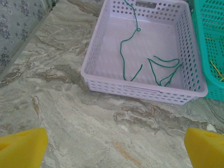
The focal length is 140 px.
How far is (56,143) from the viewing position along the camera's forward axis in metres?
0.279

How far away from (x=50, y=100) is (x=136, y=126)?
209mm

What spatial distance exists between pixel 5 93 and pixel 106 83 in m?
0.250

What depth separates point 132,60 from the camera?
39.6 centimetres

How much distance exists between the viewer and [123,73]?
37.0 cm

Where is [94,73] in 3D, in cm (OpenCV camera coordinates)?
(-5.2, -3.0, 36.6)

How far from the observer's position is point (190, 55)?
0.349 m

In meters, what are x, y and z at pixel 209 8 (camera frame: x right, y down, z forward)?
(0.310, -0.246, 0.441)

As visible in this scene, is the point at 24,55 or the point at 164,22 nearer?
the point at 24,55

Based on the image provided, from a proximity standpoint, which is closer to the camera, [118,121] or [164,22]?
[118,121]

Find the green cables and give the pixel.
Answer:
[123, 66]

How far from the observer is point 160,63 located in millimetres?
397

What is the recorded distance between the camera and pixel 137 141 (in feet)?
0.947

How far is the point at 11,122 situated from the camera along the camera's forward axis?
0.294 metres

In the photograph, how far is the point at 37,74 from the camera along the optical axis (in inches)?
14.12

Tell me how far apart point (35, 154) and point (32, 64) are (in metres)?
0.353

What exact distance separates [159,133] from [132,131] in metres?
0.061
